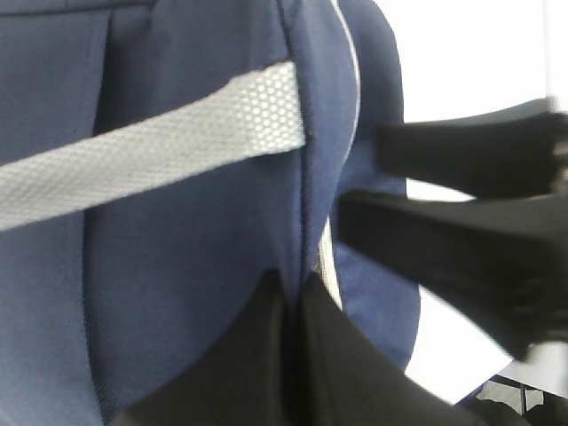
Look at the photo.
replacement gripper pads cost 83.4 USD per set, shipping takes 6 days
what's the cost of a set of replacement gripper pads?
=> A set of replacement gripper pads costs 83.4 USD.
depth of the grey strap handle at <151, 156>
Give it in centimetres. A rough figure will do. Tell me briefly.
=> 11 centimeters from the camera.
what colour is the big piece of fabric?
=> navy blue
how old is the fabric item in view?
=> can't tell from the photo
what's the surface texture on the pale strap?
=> woven, small bumpy weave
